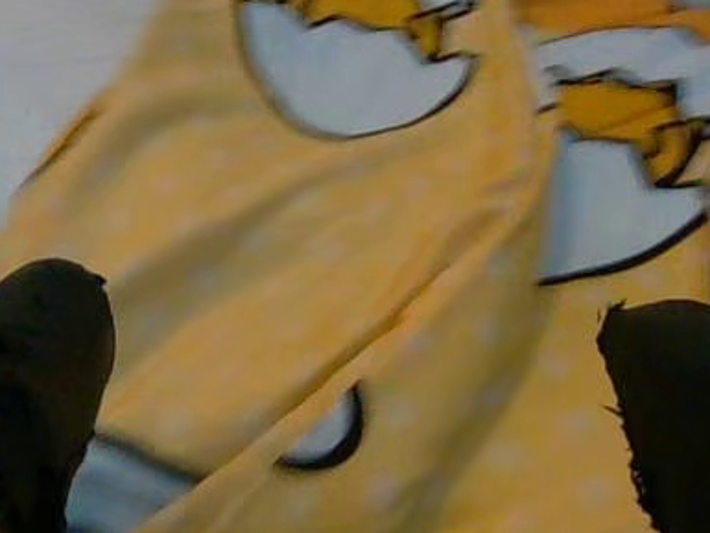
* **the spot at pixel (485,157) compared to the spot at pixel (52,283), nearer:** The spot at pixel (52,283).
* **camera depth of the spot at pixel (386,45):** 40.8 centimeters.
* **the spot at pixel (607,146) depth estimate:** 35.3 centimeters.
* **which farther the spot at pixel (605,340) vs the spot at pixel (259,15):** The spot at pixel (259,15).
